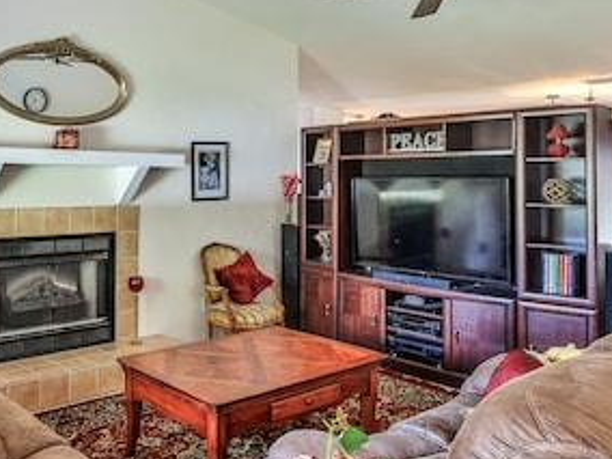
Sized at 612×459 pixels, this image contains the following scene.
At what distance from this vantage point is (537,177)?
16.5 ft

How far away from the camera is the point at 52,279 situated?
4.28 meters

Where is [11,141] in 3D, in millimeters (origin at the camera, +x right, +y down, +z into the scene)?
(-1905, -566, 3926)

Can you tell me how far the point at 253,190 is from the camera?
5455mm

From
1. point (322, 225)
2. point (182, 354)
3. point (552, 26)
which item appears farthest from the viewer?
point (322, 225)

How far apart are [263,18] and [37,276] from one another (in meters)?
2.67

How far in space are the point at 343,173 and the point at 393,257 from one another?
81cm

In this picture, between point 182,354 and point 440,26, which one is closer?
point 182,354

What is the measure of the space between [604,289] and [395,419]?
1.61 metres

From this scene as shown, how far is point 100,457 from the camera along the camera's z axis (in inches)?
130

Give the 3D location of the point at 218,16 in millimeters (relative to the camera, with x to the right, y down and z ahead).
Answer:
(-693, -1699, 5043)

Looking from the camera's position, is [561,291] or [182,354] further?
[561,291]

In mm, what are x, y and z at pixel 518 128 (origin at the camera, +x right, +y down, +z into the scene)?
(1400, -713, 4838)

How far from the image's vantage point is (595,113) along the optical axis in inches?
181

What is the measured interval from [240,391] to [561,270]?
2.71 metres

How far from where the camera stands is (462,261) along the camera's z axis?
5240 mm

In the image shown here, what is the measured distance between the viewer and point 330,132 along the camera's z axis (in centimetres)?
573

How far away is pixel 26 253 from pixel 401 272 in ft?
9.49

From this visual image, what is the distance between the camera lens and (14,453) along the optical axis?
229cm

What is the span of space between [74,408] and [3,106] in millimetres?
1955

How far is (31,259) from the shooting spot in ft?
13.6

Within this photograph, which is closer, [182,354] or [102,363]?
[182,354]

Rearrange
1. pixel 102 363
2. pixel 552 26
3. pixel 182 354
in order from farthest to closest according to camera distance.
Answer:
pixel 552 26 → pixel 102 363 → pixel 182 354
